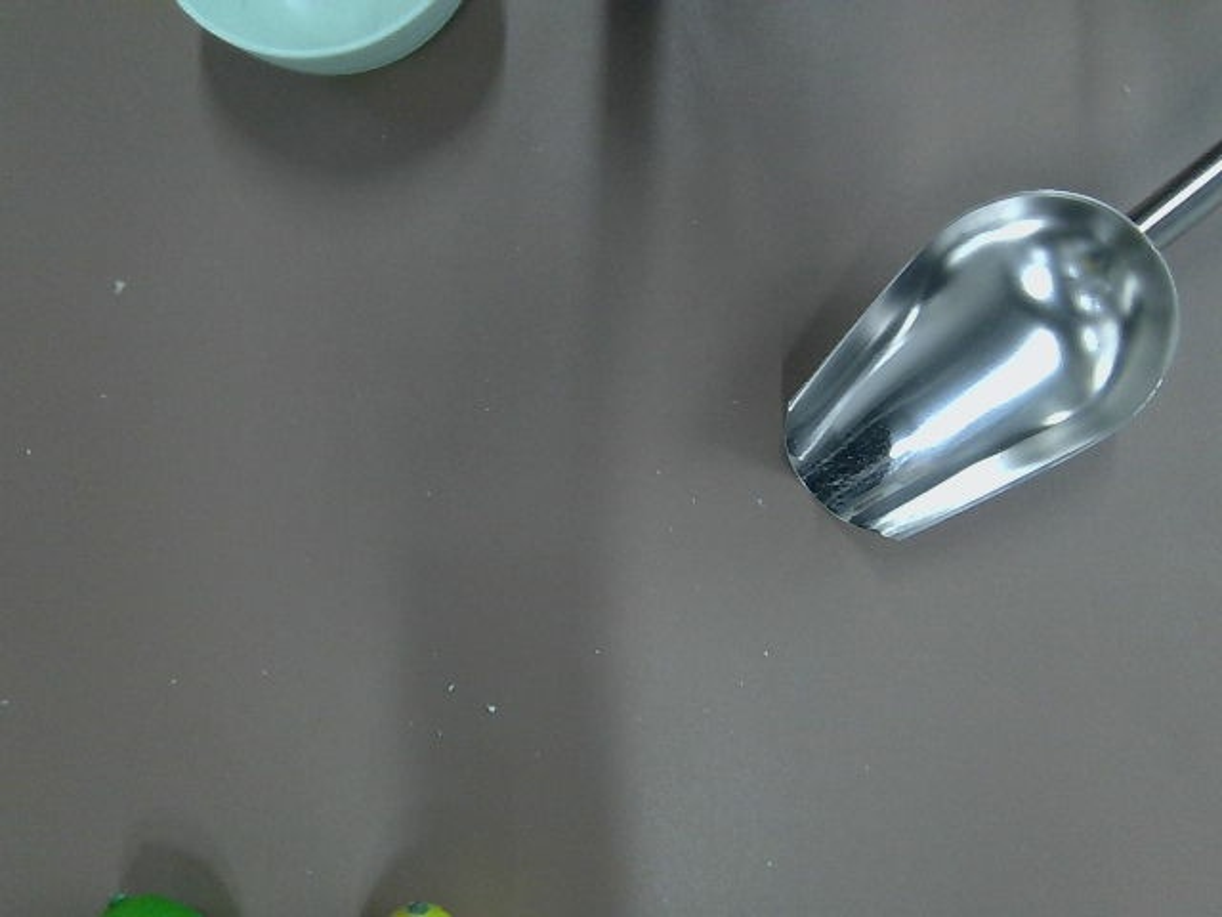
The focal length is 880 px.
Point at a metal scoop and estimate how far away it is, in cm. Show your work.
Position in the image: (1020, 339)
Opposite edges: (962, 216), (1079, 450)
Size in pixels = sqrt((1079 - 962)^2 + (450 - 216)^2) = 262 px
Physical size: about 9.8 cm
Depth = focal length * physical size / size in pixels = 880 * 9.8 / 262 = 32.9 cm
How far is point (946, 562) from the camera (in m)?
0.357
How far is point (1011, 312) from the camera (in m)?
0.331
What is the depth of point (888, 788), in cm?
35.6
